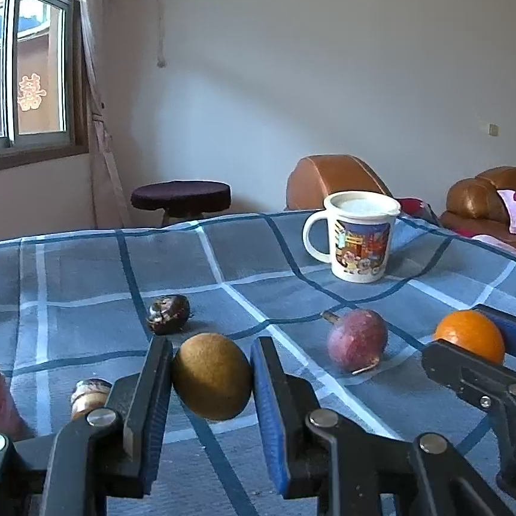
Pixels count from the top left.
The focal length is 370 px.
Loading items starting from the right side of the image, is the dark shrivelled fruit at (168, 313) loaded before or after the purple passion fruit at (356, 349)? after
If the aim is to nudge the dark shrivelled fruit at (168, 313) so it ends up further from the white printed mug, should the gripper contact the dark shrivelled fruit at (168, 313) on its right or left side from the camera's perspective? right
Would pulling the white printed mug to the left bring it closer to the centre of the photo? yes
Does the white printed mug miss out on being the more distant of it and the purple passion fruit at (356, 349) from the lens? no
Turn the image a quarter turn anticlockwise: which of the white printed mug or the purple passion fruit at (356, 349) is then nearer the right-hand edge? the purple passion fruit
